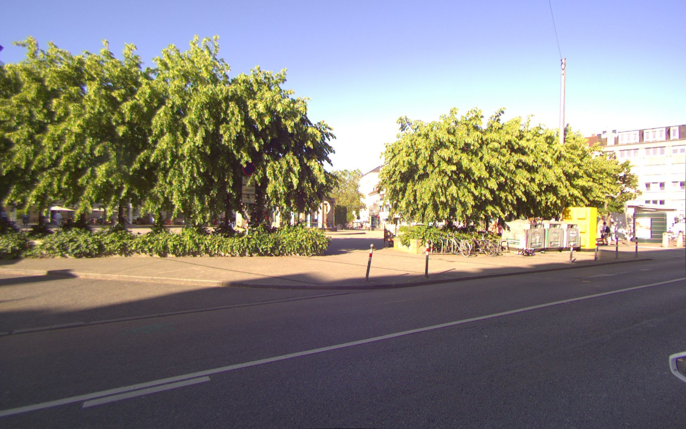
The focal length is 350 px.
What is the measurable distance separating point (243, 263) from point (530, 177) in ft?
52.7

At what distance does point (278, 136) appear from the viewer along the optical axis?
1418 centimetres

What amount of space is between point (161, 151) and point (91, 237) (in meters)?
3.82

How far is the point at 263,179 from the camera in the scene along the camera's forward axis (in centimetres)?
1536

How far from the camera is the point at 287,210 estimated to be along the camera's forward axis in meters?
15.1

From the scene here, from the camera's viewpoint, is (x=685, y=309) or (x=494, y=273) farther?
(x=494, y=273)

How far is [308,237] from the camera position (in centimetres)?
1456

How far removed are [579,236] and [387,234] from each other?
36.5 feet

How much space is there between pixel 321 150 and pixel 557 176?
13177 mm

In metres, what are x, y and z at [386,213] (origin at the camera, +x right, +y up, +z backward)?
(2.06, 0.17, -17.89)

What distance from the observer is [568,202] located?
21.3 metres

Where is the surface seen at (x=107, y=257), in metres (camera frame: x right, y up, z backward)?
(-8.24, -1.34, -12.17)

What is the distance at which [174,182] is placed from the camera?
12.5 metres

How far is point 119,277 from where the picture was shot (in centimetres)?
914

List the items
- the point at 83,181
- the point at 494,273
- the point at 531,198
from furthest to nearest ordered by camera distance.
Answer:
the point at 531,198, the point at 83,181, the point at 494,273

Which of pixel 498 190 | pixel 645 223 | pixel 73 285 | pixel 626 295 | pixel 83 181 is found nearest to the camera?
pixel 626 295

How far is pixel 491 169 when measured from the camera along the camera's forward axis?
55.9 feet

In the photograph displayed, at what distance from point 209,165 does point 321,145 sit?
529 centimetres

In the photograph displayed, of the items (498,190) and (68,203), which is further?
(498,190)

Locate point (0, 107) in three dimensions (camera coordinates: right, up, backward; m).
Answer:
(-10.65, 3.23, -10.84)

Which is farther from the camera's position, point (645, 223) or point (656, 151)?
point (656, 151)

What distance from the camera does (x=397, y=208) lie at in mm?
18504

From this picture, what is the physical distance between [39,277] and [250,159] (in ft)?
24.5
